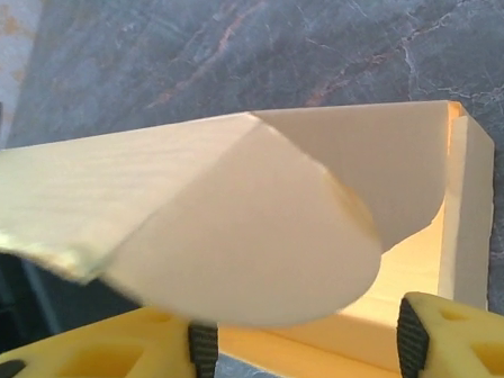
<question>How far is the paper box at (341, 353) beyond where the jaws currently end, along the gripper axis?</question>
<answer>That'd be 2.8 inches.</answer>
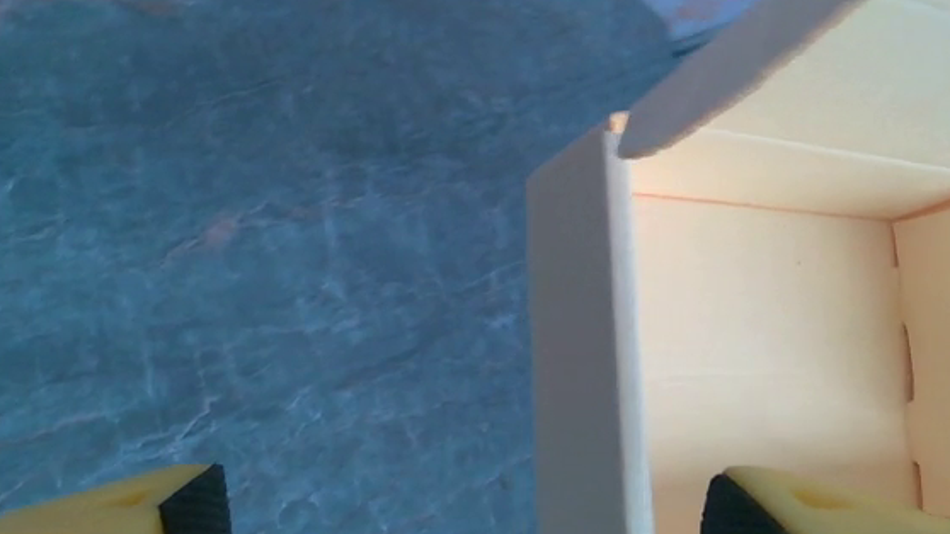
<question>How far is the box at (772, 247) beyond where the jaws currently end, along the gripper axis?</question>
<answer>That'd be 4.9 inches.</answer>
